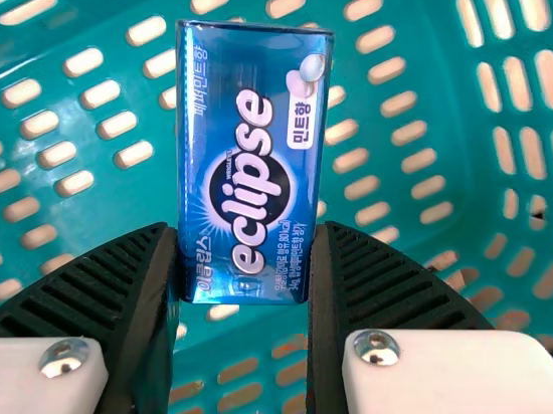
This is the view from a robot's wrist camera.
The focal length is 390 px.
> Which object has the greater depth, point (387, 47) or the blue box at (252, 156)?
The more distant is point (387, 47).
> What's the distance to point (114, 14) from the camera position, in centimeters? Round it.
Approximately 20 cm.
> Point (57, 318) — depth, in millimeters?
Roughly 80 mm from the viewpoint.
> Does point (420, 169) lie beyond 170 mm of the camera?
yes
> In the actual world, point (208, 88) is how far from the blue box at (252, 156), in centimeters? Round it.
That's roughly 2 cm.
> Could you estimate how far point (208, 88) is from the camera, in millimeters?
Looks like 96 mm.
